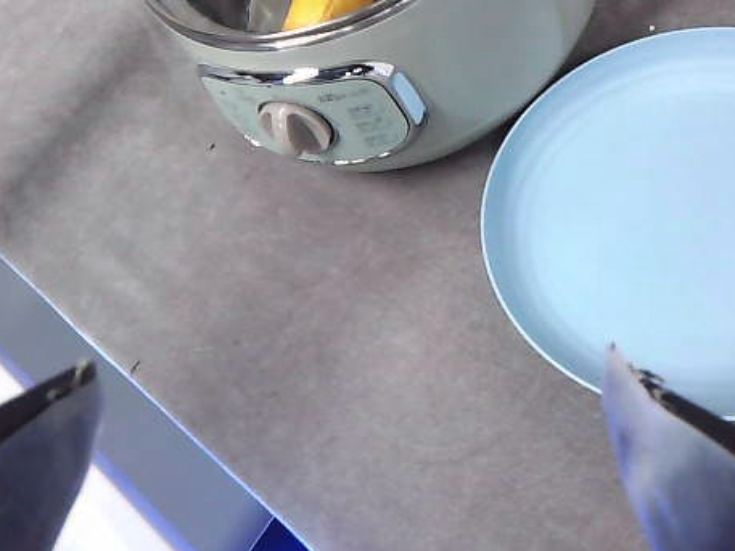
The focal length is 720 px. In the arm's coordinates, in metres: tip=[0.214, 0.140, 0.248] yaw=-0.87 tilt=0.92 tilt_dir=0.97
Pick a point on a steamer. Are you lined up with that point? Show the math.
Steamer: at (476, 52)
Where the gripper would land if it went straight down: (527, 539)
Offset right in the picture ≈ 0.011 m (as if seen from straight overhead; perspective puts the point's pixel left of the landing spot)
Offset up in the picture ≈ 0.207 m
Picture right, in the arm's axes = (cos(yaw), sin(yaw)) = (cos(-0.87), sin(-0.87)) = (0.645, -0.764)
Picture up, in the arm's axes = (-sin(yaw), cos(yaw)) = (0.764, 0.645)
Move = offset right × picture right + offset up × picture up = 0.011 × (0.645, -0.764) + 0.207 × (0.764, 0.645) = (0.165, 0.125) m
Goal = tip + move = (0.214, 0.140) + (0.165, 0.125) = (0.379, 0.265) m
Length of the move = √(0.165² + 0.125²) = 0.207 m
Lined up (within 0.02 m)? 0.207 ≥ 0.02, so no
